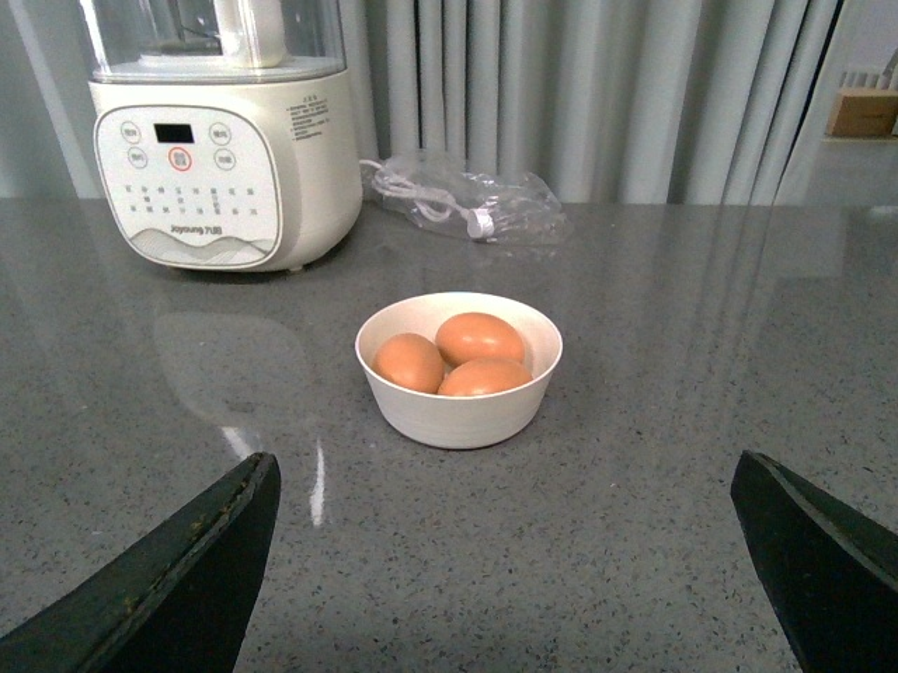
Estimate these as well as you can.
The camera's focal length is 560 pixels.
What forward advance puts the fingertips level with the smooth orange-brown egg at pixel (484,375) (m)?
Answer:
The smooth orange-brown egg at pixel (484,375): 0.169 metres.
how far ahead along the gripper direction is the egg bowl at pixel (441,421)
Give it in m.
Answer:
Close to 0.150 metres.
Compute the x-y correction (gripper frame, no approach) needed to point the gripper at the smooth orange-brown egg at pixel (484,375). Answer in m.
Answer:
It's 0.010 metres right and 0.091 metres down.
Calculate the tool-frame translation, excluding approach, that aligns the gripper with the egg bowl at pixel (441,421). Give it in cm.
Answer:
Shift 1.3 centimetres left and 10.7 centimetres down.
